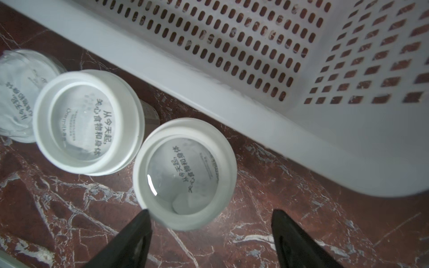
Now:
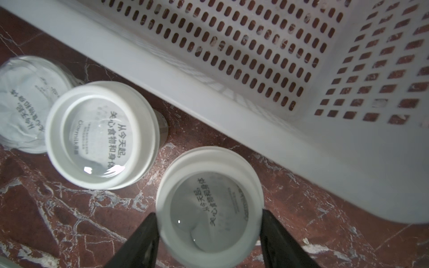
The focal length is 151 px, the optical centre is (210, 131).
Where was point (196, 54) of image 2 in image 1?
[186, 48]
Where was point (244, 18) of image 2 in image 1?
[232, 11]
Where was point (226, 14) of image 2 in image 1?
[214, 8]
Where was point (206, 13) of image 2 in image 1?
[194, 8]
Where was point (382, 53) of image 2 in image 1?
[368, 37]
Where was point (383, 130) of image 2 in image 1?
[366, 111]
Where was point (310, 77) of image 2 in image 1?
[299, 67]
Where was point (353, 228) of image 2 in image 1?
[350, 222]
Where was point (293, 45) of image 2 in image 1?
[281, 36]
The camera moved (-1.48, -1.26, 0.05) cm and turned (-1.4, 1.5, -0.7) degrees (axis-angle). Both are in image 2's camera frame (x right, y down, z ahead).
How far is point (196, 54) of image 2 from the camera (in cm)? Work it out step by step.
Same point in image 1: (186, 48)
Lens distortion: small, but non-square pixels can throw off triangulation
Depth ~ 16.7 cm
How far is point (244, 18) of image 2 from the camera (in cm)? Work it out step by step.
Same point in image 1: (232, 11)
Lens distortion: small, but non-square pixels can throw off triangulation
Depth ~ 16.0 cm
